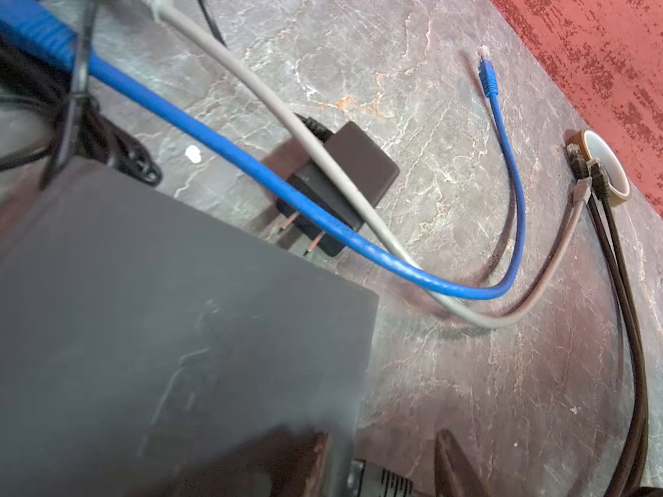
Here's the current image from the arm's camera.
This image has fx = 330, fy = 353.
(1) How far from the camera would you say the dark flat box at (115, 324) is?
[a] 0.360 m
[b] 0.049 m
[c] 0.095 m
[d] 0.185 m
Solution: c
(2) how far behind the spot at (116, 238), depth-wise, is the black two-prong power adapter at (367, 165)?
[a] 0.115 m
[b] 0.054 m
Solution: b
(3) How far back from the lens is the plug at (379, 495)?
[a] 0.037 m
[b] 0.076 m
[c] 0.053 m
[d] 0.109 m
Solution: d
